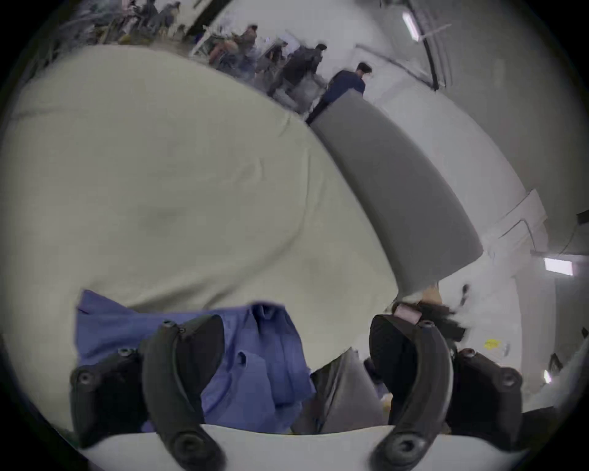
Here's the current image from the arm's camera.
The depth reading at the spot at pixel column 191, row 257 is 21 cm.
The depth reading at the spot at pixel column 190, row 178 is 27 cm.
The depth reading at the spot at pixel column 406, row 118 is 510 cm.
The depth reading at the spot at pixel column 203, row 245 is 23 cm.
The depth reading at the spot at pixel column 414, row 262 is 75 cm.
